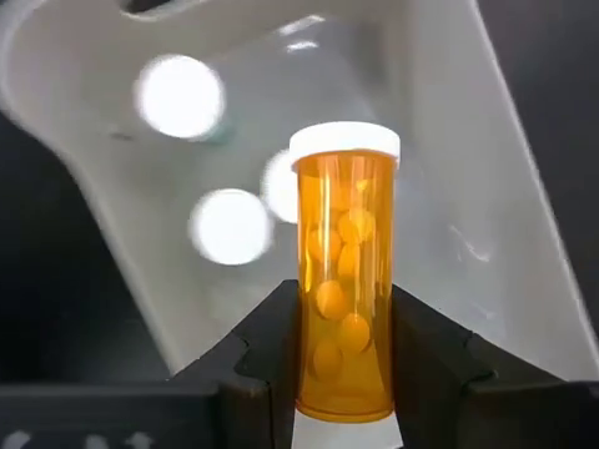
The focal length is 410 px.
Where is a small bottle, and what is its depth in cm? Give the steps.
Position in the image: (342, 151)
Endpoints: (345, 122), (345, 422)
Apparent span = 422 - 122 = 300 px
Actual span ≈ 6.4 cm
Distance = focal length * actual span / apparent span = 410 * 6.4 / 300 = 8.7 cm
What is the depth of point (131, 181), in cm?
18.9
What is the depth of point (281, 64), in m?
0.19
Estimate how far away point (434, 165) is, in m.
0.20
